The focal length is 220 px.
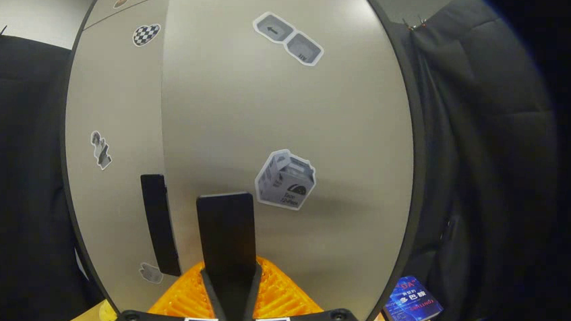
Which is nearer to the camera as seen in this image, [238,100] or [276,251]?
[238,100]

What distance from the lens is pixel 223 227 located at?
11.4 cm

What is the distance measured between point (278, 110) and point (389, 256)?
0.237m

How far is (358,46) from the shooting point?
200 millimetres

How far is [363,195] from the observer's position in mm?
211

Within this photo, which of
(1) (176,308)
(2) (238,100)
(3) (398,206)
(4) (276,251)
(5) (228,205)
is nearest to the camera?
(1) (176,308)

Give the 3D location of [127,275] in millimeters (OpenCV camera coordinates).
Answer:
(-251, 224, 242)

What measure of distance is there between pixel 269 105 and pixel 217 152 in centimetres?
6.3

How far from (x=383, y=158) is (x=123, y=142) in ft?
1.043

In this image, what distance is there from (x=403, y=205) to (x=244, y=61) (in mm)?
238

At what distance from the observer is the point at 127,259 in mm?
238

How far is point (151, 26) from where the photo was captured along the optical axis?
0.722 ft

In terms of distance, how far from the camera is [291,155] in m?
0.187

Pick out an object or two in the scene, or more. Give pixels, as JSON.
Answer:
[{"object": "books", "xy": [412, 307]}]

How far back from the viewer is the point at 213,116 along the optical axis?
0.547 feet

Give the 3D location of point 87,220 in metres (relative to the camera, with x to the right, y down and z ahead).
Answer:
(-0.319, 0.114, 0.233)

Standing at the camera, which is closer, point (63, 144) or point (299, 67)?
point (299, 67)

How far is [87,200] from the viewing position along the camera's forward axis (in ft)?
0.758
